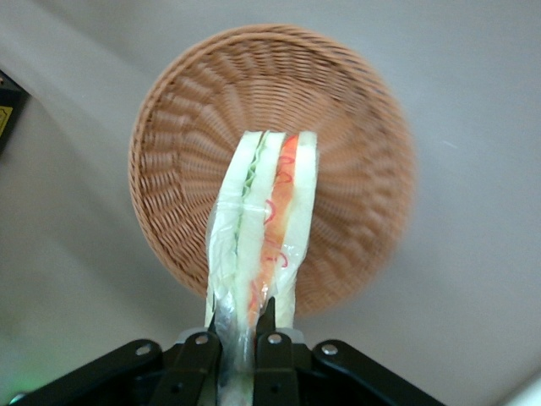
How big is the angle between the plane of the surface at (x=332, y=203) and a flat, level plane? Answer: ~3 degrees
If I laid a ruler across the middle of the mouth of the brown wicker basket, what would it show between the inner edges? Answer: ~27 centimeters
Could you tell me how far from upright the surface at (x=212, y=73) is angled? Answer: ~35 degrees
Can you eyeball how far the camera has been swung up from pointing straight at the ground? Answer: ~16 degrees
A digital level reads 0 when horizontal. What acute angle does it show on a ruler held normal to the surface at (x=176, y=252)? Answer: ~36 degrees
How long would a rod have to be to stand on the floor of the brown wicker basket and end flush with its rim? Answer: ~5 centimeters
